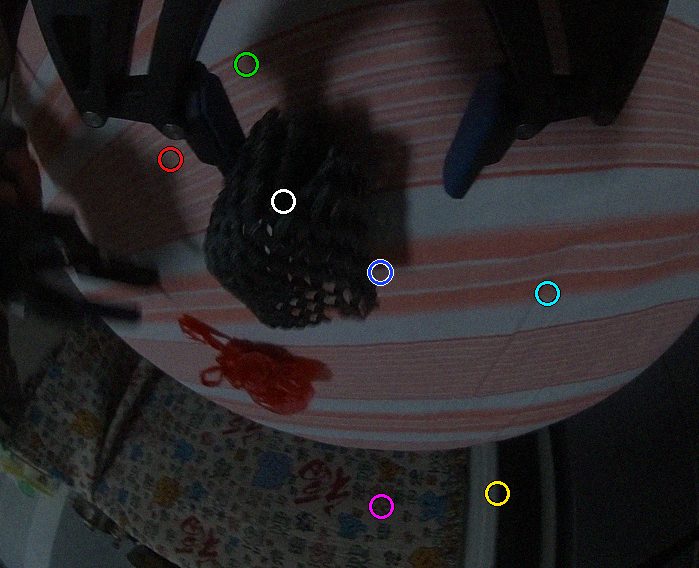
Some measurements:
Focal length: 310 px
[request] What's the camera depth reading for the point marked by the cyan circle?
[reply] About 0.154 m from the camera.
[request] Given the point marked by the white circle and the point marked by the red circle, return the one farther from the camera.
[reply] the point marked by the red circle
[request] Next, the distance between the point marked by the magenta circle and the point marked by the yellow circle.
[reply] Roughly 0.228 m.
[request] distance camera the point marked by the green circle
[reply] 0.104 m, roughly.
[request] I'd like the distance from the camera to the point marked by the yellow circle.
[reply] 0.421 m.
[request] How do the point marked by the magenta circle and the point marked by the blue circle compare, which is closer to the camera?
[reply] I'd say the point marked by the blue circle.
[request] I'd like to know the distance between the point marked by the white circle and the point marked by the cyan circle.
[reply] Roughly 0.157 m in a straight line.
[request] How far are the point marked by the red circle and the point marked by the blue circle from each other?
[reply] Best guess: 0.136 m.
